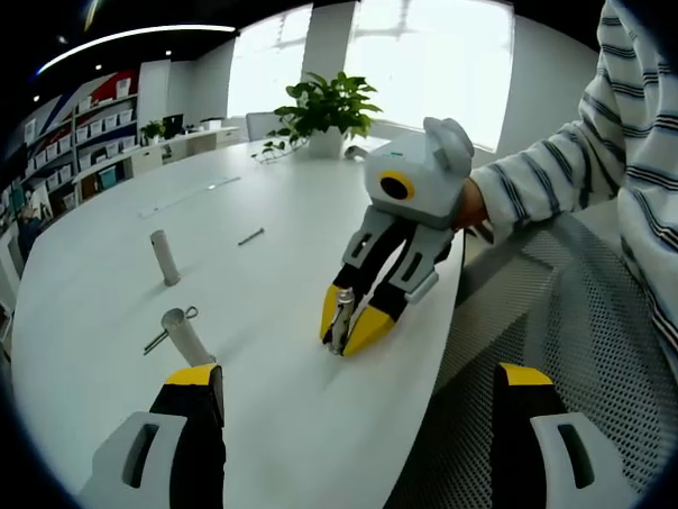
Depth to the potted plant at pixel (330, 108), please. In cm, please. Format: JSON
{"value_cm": 77.5}
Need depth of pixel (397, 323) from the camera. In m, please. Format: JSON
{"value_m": 0.223}
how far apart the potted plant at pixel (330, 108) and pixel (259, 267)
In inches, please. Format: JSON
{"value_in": 29.8}
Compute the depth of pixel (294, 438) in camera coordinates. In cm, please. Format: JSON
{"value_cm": 12.4}
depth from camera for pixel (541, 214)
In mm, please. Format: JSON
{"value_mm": 189}
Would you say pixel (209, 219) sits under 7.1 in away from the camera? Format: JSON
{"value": false}
